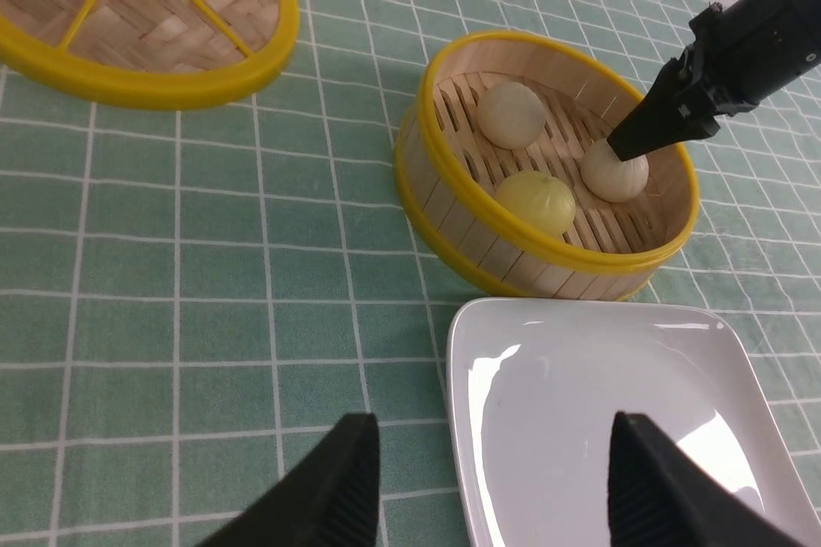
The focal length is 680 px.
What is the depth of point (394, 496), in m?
0.362
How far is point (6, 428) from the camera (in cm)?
31.0
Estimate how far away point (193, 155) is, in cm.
43.6
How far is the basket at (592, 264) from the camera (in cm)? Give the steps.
Actual size ≈ 20.2 cm
Edge pixels: (421, 82), (656, 268)
Apparent size = √((656 - 421)² + (268 - 82)²) = 300 px
Distance from the camera = focal length · actual size / apparent size = 680 · 20.2 / 300 = 45.8 cm
